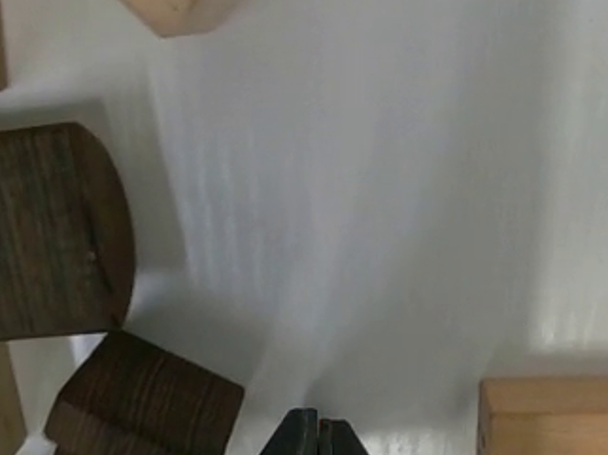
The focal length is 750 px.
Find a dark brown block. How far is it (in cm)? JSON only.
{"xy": [29, 216], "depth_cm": 12.1}
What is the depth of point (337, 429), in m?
0.14
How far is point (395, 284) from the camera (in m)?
0.14
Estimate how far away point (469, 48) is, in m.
0.12
